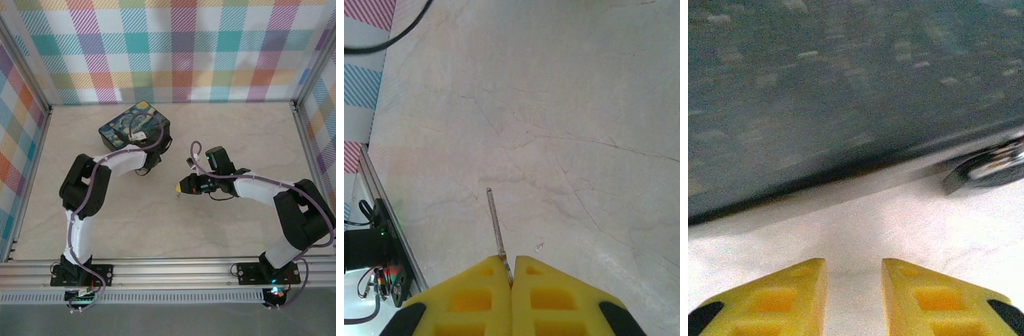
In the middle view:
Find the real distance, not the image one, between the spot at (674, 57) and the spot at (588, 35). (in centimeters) distance from the spot at (674, 57) to the spot at (588, 35) is roughly 6 cm
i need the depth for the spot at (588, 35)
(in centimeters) The range from the camera to the spot at (588, 35) is 18 cm.
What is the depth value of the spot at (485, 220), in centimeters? From where the picture was taken, the spot at (485, 220) is about 26 cm away.
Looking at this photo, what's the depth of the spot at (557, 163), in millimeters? The spot at (557, 163) sits 194 mm from the camera.
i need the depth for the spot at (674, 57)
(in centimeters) From the viewpoint of this photo, the spot at (674, 57) is 14 cm away.
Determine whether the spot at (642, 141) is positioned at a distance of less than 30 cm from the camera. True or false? true
